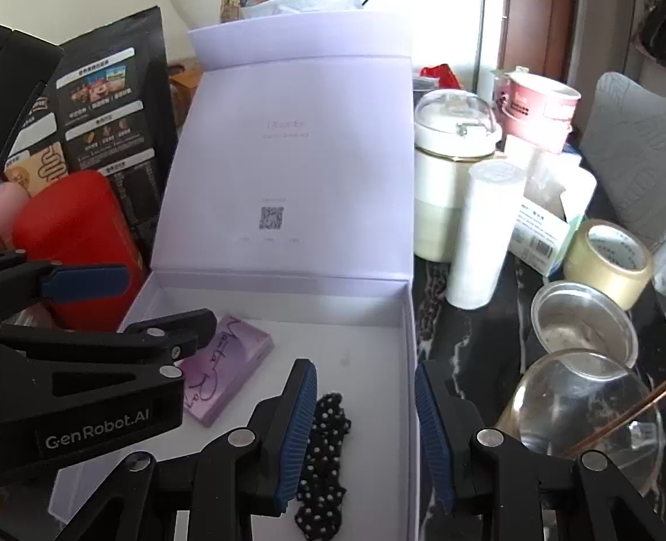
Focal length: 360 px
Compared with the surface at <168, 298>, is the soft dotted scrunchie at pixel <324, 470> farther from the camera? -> no
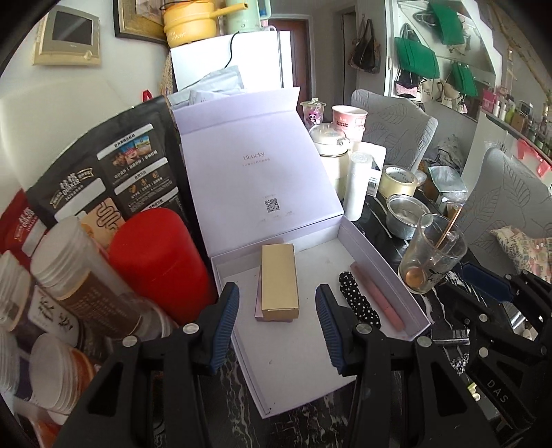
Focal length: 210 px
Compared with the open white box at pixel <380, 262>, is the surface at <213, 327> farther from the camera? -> no
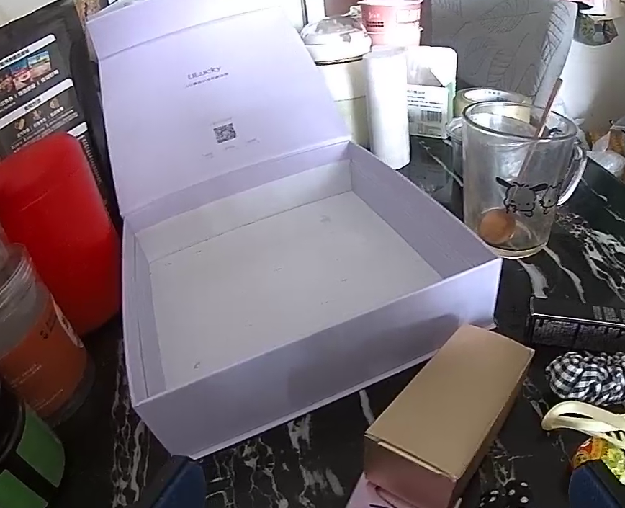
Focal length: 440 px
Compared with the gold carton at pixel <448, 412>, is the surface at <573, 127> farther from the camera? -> yes
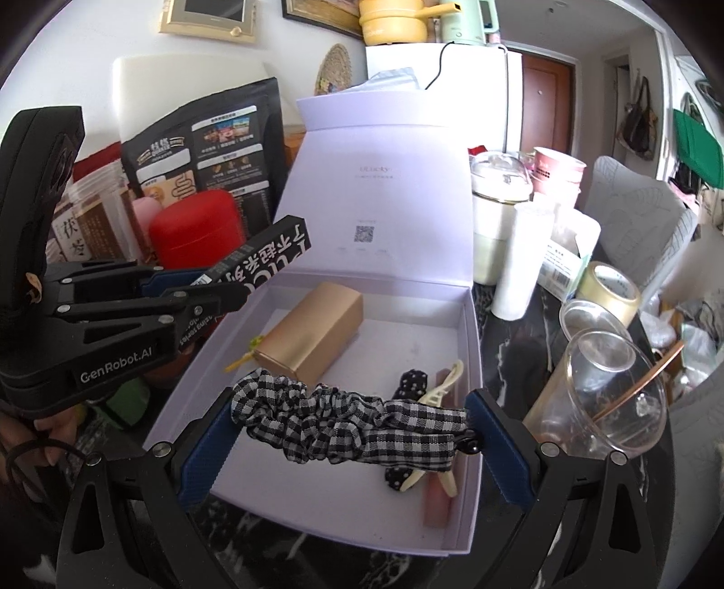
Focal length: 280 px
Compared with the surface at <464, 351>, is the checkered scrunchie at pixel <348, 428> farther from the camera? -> no
